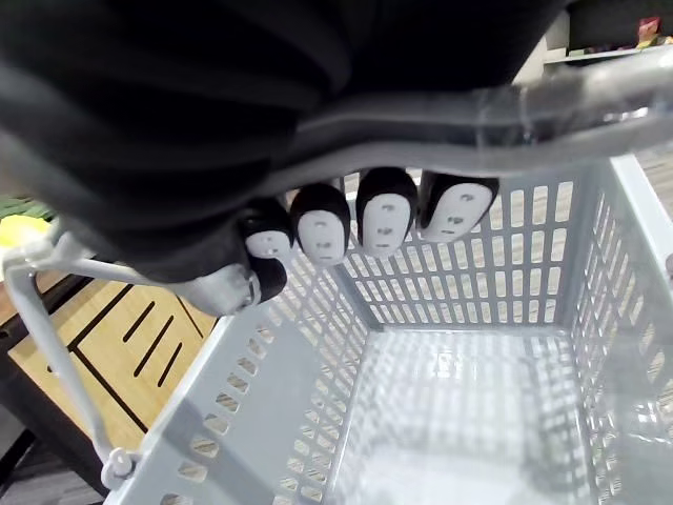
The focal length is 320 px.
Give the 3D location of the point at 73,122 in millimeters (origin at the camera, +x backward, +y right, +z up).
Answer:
(-43, -35, 19)

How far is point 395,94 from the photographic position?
6.0 cm

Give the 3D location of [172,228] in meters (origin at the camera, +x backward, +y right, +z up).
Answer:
(-0.062, -0.030, 0.007)

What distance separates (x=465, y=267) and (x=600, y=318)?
102 mm

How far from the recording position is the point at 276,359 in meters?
0.255

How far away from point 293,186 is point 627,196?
144 millimetres

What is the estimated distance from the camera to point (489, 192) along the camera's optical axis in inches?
3.05

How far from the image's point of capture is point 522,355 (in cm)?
29.7

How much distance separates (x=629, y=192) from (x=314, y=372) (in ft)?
0.824

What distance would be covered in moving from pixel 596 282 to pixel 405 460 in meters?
0.219

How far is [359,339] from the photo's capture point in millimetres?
372

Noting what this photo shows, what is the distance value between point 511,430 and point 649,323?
21.7 centimetres

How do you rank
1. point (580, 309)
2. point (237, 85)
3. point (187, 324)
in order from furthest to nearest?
point (187, 324) > point (580, 309) > point (237, 85)

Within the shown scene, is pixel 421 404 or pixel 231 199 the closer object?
pixel 231 199

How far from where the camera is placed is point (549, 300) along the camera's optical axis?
27.7 centimetres

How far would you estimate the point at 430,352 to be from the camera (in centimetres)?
34.1

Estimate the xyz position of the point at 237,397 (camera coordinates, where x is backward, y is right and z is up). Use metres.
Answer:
(-0.221, -0.063, -0.092)

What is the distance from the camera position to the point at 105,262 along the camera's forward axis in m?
0.191

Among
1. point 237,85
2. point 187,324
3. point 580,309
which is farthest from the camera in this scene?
point 187,324

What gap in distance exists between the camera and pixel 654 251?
0.110m

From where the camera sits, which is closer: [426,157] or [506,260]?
[426,157]

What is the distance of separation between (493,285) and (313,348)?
0.176 metres

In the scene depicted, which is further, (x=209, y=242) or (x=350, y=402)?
(x=350, y=402)
